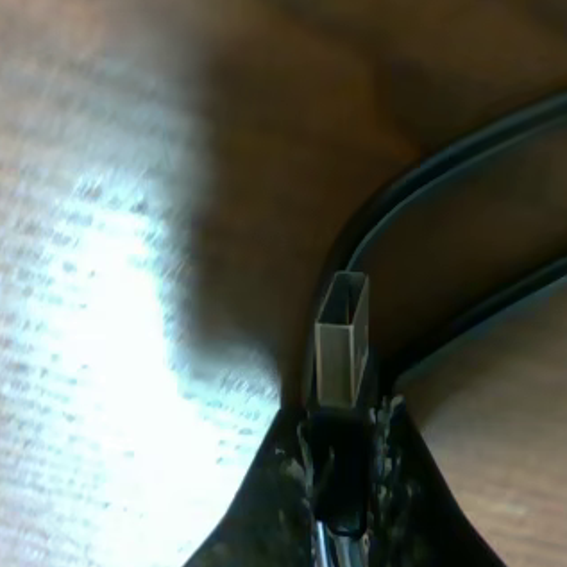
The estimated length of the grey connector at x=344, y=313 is 0.02 metres.
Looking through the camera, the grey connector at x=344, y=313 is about 0.08 metres away.
